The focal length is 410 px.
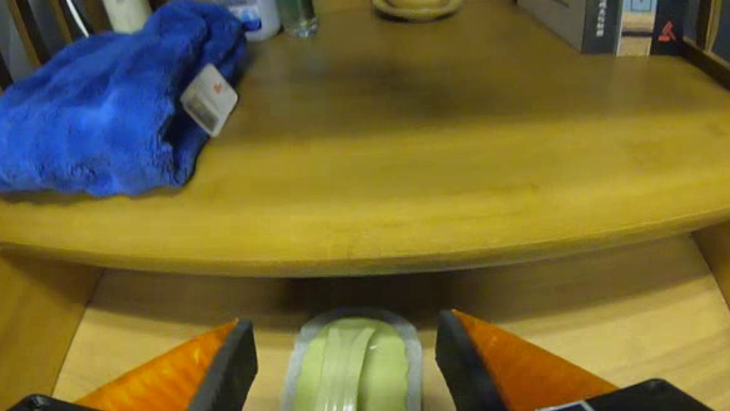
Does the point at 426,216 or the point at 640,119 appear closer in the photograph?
the point at 426,216

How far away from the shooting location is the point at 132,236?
193 millimetres

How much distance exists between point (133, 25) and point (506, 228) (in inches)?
17.19

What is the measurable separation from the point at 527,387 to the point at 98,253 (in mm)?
206

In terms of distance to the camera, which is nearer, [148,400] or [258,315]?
[148,400]

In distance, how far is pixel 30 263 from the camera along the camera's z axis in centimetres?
23.0

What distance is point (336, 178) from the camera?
22.6 cm

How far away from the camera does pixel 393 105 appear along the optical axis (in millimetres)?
283

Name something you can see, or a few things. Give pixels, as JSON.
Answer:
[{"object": "green dish", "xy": [349, 399]}, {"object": "open drawer", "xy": [656, 322]}]

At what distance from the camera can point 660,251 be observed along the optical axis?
303 mm

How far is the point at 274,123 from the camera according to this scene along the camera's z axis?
0.891 ft

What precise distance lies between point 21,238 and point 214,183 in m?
0.135

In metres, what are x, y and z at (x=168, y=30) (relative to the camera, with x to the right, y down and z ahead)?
(-0.143, -0.143, 0.248)

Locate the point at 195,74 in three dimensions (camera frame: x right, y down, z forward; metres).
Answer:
(-0.116, -0.101, 0.251)

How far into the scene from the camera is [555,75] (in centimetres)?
30.1

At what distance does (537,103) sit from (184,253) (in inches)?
10.20

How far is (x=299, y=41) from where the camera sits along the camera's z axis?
1.290ft
